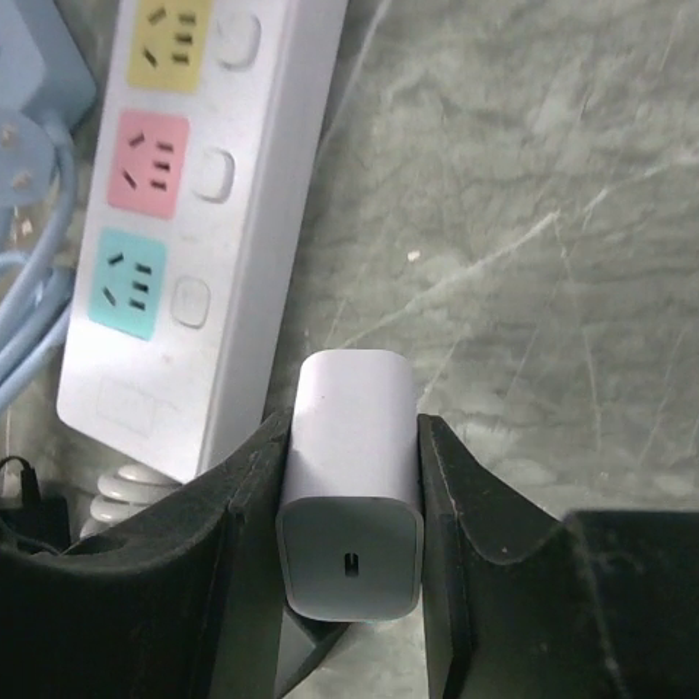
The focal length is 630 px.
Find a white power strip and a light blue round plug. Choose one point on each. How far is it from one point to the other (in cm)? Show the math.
White power strip: pixel (222, 61), depth ≈ 19.7 cm
Light blue round plug: pixel (3, 163), depth ≈ 23.5 cm
Difference across the image ≈ 9.4 cm
Depth difference = 23.5 − 19.7 = 3.8 cm
Total distance = √(difference across the image² + depth difference²) = √(9.4² + 3.8²) = 10.1 cm
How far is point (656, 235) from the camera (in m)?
0.17
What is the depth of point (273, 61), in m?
0.19
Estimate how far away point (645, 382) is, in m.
0.17
